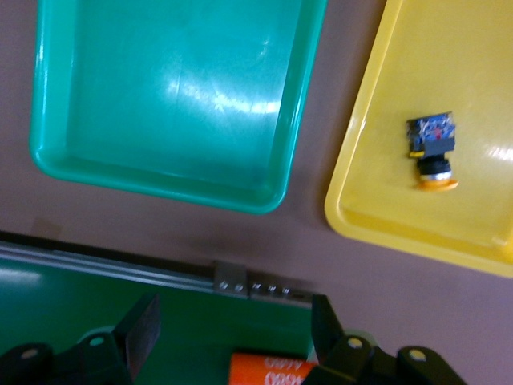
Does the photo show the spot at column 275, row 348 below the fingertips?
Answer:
Yes.
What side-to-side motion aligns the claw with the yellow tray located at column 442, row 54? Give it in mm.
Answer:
205 mm to the right or so.
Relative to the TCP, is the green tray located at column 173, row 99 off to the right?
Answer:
No.
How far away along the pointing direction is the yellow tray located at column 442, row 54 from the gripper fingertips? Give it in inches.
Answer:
7.0 in along the approach axis.
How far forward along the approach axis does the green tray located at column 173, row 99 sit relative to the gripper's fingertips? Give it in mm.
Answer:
170 mm more.
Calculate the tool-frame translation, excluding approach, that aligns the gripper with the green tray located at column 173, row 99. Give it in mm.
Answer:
You'd move 75 mm to the left and 137 mm up.
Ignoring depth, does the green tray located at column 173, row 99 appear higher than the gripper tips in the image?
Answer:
Yes.
